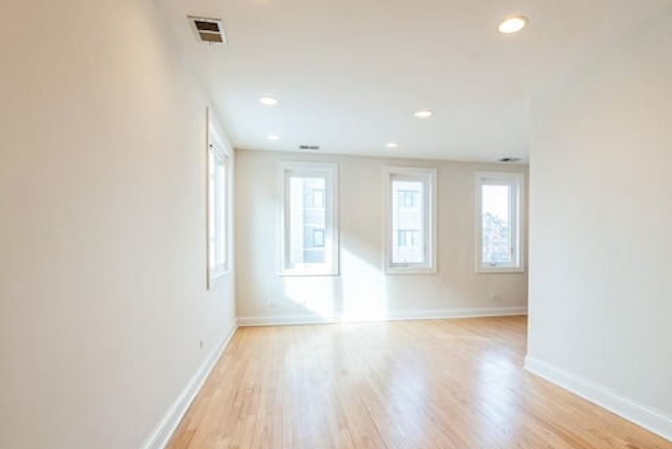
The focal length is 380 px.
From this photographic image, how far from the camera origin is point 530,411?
246 centimetres

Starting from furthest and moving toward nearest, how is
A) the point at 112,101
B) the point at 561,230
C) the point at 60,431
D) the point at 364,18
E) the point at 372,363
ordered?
the point at 372,363
the point at 561,230
the point at 364,18
the point at 112,101
the point at 60,431

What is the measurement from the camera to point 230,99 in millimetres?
3660

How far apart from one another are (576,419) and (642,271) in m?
1.04

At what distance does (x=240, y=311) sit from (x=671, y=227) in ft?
16.3

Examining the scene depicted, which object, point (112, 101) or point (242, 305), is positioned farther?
point (242, 305)

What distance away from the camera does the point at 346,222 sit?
5.77 m

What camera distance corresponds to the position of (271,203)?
5631 millimetres

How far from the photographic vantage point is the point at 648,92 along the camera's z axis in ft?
7.26

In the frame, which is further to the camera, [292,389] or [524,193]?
[524,193]

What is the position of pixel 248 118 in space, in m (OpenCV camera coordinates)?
(-0.91, -1.13, 4.22)

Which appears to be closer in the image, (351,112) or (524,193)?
(351,112)

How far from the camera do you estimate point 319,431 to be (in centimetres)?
229

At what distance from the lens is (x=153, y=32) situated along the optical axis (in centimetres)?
221

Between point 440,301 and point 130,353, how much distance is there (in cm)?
492

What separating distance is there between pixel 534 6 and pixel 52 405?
2796 millimetres

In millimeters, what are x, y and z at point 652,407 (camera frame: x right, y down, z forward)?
(1927, 1113, 2120)

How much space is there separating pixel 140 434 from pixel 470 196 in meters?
5.40

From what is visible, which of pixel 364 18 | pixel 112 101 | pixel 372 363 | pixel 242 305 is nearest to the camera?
pixel 112 101

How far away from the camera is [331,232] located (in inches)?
227

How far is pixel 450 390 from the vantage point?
2.88m

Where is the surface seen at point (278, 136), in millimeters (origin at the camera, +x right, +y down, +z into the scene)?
(-692, -1096, 4895)

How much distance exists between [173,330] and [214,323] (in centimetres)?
146
